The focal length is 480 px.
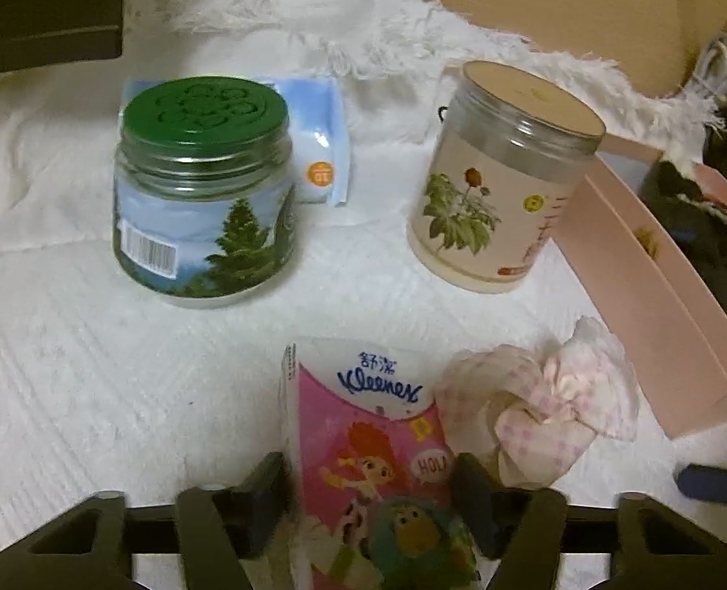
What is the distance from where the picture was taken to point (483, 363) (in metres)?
0.166

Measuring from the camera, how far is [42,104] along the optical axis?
0.753 ft

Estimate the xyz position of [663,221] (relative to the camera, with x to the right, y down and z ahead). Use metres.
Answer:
(0.176, -0.048, 0.244)

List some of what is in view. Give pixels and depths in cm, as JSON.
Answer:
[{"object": "blue tissue packet", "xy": [319, 144], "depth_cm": 27.0}, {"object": "tan-lidded jar", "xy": [503, 183], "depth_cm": 20.5}, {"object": "crumpled pink-checked cloth", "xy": [544, 408], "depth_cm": 16.1}, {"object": "white cloth", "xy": [13, 376], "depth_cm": 16.1}, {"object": "pink Kleenex tissue pack", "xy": [377, 460], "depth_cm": 13.5}, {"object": "green-lidded jar", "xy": [203, 196], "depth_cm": 16.3}]

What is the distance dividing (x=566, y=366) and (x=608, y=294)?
0.118 meters

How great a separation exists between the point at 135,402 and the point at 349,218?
152 mm

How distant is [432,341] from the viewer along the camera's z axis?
219 mm

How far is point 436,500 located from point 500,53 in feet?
1.133

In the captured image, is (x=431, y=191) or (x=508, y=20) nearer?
(x=431, y=191)

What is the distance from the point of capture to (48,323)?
0.183 m

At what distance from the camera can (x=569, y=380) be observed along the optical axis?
0.164 meters

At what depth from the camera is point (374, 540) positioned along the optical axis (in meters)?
0.121

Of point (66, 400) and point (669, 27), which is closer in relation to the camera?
point (66, 400)

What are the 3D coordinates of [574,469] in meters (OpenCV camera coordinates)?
(0.092, 0.074, 0.185)

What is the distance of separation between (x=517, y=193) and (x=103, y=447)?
20.0cm

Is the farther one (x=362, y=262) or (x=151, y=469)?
(x=362, y=262)

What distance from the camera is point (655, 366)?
22.1 centimetres

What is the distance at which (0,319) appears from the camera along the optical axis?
17.7 cm
